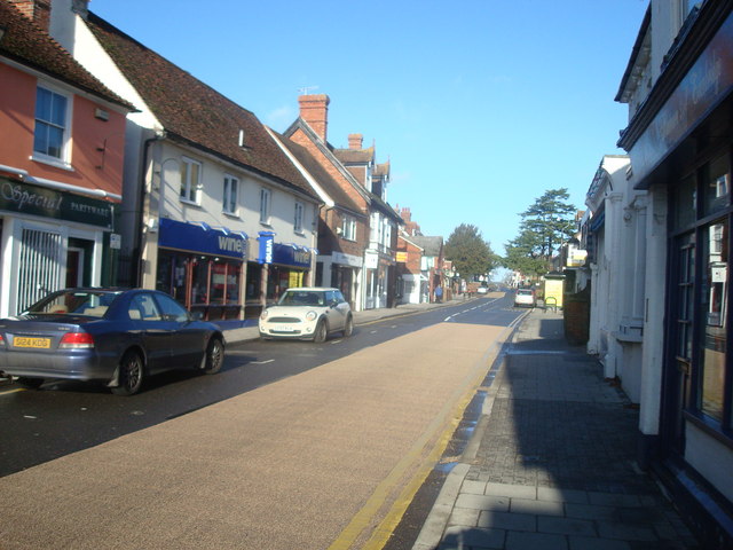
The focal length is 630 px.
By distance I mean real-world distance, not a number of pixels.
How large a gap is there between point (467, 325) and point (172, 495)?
23.1 meters

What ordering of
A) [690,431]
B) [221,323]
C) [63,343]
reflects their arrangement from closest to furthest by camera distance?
[690,431]
[63,343]
[221,323]

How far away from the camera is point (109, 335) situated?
332 inches

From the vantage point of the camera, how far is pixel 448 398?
992 cm

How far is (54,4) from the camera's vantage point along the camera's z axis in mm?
16750

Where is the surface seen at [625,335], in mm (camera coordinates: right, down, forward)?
(4035, 935, 9797)

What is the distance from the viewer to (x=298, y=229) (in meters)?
27.5

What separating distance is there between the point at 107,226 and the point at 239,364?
209 inches

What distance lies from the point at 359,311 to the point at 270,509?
33.0m

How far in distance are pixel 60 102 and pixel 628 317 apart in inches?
494

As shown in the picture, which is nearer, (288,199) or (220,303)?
(220,303)

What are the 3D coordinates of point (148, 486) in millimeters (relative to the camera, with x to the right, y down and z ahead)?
(-1766, 1710, 5098)

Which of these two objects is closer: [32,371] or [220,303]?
[32,371]

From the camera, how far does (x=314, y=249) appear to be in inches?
1139

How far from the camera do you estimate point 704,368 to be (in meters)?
4.71

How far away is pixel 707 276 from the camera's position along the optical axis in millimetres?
4711

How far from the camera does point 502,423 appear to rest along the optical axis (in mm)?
7984

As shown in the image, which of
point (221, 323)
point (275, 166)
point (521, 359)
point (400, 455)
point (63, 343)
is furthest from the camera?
point (275, 166)

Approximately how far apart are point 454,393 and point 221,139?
14435 millimetres

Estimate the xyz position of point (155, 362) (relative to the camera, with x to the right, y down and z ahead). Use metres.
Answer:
(-3.17, 1.32, 9.46)

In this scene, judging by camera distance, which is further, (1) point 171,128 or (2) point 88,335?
(1) point 171,128

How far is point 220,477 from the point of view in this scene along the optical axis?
5.43 meters

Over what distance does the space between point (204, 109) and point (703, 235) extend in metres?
20.3
